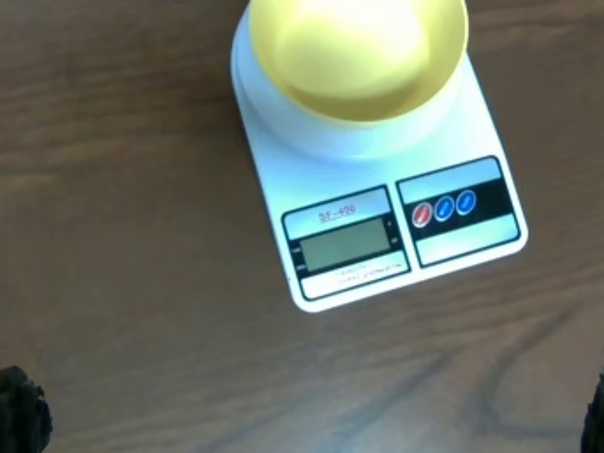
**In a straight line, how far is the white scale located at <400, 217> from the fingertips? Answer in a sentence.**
The Euclidean distance from the gripper fingertips to the white scale located at <400, 217> is 26 cm.

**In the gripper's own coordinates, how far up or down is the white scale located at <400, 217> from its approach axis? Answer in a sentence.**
For the arm to point straight at the white scale located at <400, 217>, its up/down shift in the tool frame is 9 cm down.

